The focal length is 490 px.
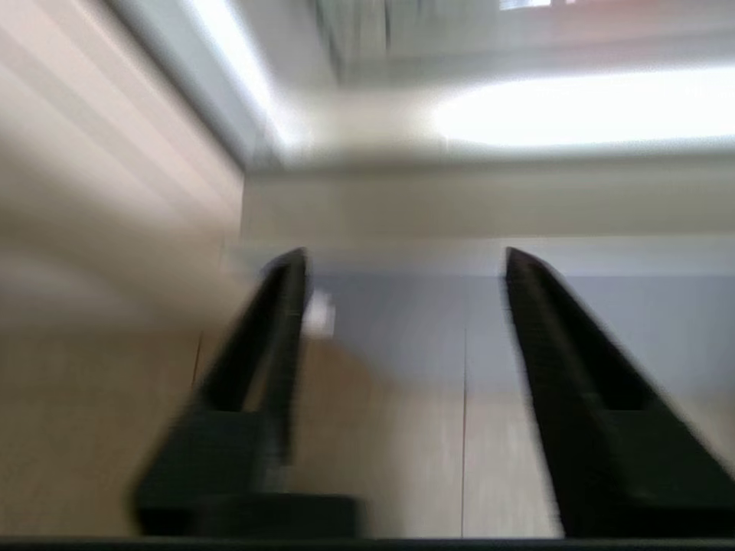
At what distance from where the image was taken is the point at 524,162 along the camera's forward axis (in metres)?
0.300

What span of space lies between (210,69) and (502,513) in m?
0.963

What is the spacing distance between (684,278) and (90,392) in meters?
1.273

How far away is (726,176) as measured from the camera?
27.5cm

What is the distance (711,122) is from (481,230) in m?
0.139

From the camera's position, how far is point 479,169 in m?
0.304

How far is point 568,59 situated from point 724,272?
0.556 ft

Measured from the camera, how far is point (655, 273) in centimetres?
31.4

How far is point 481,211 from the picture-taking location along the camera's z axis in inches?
11.62

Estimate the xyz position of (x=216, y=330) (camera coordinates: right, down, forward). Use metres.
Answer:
(-0.336, 0.121, 1.094)

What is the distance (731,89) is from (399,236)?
0.189 m

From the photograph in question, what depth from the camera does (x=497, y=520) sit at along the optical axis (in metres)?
0.952

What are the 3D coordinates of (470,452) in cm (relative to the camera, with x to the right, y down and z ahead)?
(20.9, 36.1, 100.3)

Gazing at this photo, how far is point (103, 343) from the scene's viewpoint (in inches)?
48.12

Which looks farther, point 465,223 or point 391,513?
point 391,513

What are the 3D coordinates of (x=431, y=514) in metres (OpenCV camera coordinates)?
(0.128, 0.480, 0.986)

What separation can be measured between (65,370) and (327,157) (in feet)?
3.947

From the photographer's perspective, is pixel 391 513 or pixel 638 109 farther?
pixel 391 513

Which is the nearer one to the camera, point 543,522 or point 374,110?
point 374,110

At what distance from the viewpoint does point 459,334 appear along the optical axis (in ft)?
1.647

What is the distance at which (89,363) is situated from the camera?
1216mm
